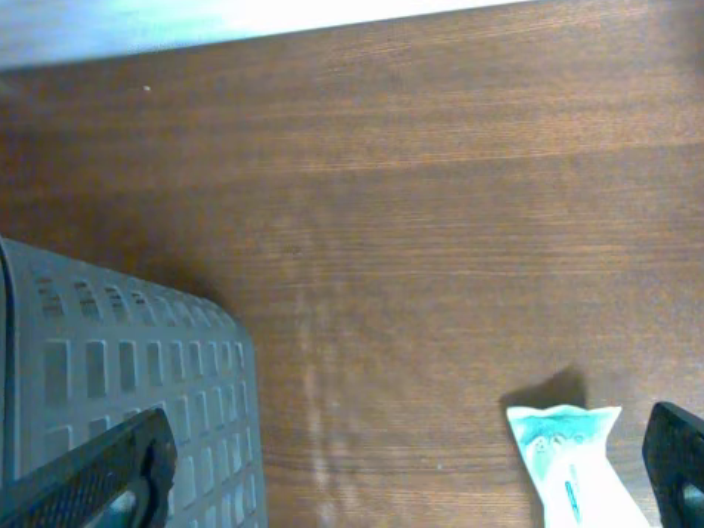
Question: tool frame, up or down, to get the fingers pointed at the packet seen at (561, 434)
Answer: down

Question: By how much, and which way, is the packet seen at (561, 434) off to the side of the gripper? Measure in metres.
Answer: right 0.113 metres

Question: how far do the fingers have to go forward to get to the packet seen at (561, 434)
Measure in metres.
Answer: around 0.201 metres

